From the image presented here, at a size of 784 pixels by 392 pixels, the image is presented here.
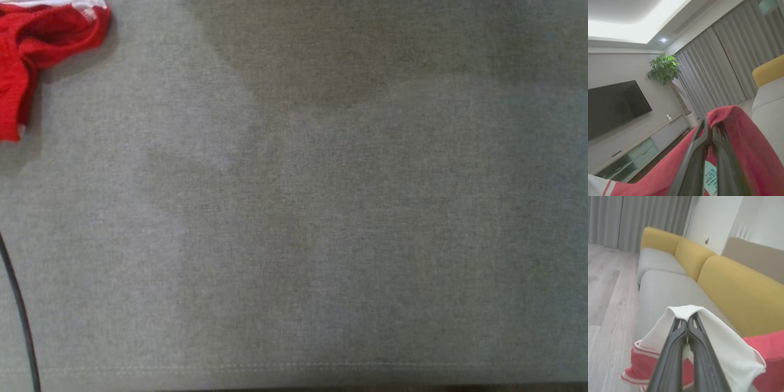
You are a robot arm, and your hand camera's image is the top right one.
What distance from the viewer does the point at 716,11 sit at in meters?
3.173

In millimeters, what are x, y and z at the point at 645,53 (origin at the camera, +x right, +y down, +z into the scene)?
(-990, -1101, 3654)

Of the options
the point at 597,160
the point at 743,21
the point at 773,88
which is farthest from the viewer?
the point at 743,21

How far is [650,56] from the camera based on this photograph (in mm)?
3774

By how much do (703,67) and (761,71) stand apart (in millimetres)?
1759

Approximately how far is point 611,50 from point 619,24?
522 mm

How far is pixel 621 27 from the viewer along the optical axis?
2.841 m

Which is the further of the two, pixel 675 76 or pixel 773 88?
pixel 675 76

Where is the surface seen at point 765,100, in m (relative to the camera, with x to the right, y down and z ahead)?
(0.872, 0.017, 1.352)

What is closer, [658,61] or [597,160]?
[597,160]

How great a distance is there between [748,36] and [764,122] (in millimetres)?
2835

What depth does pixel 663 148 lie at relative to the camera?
2472 millimetres

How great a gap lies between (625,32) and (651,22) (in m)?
0.566

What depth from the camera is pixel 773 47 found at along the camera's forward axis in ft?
9.179

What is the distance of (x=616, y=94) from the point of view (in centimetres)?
259.8

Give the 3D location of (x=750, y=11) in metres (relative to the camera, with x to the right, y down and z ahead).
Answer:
(1.416, -1.918, 2.884)

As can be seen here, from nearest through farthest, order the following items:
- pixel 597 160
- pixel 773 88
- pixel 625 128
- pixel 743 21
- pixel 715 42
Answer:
pixel 773 88 < pixel 597 160 < pixel 625 128 < pixel 743 21 < pixel 715 42

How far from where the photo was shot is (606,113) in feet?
7.709

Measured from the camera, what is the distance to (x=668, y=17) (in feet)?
9.762

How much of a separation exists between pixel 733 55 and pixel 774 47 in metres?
0.939

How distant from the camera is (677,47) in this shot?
3970mm

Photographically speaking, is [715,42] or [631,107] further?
[715,42]

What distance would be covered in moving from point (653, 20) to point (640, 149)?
2.509 meters
